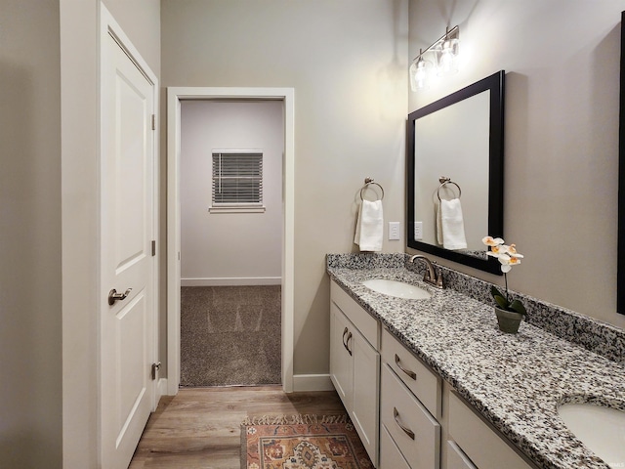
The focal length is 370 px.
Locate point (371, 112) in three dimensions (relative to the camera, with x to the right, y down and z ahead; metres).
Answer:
(0.40, -0.82, 2.51)

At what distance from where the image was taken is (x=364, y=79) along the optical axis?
2.49 metres

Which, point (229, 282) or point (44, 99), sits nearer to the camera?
point (44, 99)

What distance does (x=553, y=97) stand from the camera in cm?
133

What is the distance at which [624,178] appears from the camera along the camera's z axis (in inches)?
41.3

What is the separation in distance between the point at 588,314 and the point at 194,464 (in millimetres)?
1817

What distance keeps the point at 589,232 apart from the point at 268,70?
6.65ft

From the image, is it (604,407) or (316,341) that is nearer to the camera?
(604,407)

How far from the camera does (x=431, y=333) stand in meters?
1.26

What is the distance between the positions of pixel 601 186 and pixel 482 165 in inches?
24.1

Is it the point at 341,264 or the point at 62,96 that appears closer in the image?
the point at 62,96

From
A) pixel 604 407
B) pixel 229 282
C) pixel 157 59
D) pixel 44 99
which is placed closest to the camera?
pixel 604 407

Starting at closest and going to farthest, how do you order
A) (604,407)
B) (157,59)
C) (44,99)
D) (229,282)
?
1. (604,407)
2. (44,99)
3. (157,59)
4. (229,282)

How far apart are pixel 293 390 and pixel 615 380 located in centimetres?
196

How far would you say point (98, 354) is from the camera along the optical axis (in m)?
1.41

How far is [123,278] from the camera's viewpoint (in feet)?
5.63

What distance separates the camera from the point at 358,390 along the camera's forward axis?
183cm

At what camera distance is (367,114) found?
2504mm

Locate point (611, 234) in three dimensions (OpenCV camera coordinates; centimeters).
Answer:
(90, 0, 112)

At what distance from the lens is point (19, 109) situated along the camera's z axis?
1067 mm

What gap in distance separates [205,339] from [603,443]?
10.3 feet

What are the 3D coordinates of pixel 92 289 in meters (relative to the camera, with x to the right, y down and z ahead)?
(-0.82, 0.20, 1.37)

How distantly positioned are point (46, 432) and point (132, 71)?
156 centimetres
